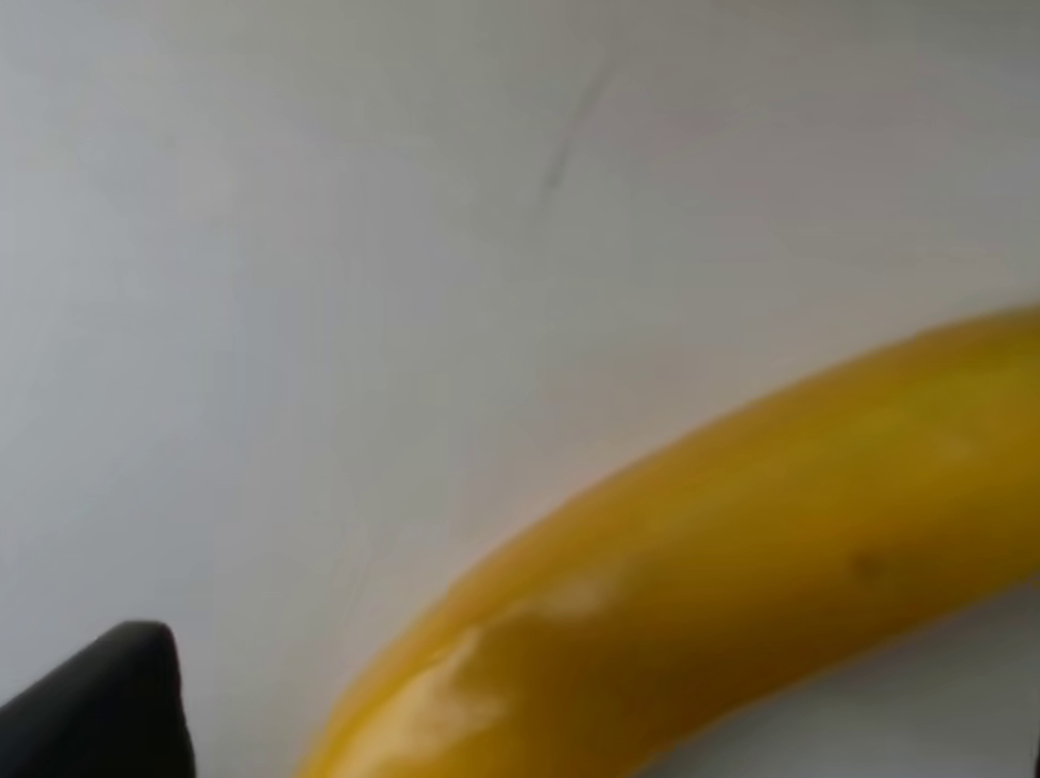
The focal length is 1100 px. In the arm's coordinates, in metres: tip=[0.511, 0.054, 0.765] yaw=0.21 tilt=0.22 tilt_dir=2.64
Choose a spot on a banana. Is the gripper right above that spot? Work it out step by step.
Banana: pixel (870, 499)
Going straight down, the gripper lands at: (620, 600)
Gap right in the picture ≈ 0.029 m
Gap up in the picture ≈ 0.014 m
Picture right, in the arm's axes = (cos(yaw), sin(yaw)) = (cos(0.21), sin(0.21)) = (0.978, 0.208)
Picture up, in the arm's axes = (-sin(yaw), cos(yaw)) = (-0.208, 0.978)
Move = gap right × picture right + gap up × picture up = 0.029 × (0.978, 0.208) + 0.014 × (-0.208, 0.978) = (0.025, 0.020) m
Target = tip + move = (0.511, 0.054) + (0.025, 0.020) = (0.536, 0.074) m
Distance to move = √(0.025² + 0.020²) = 0.032 m
Lined up (within 0.02 m)? 0.032 ≥ 0.02, so no
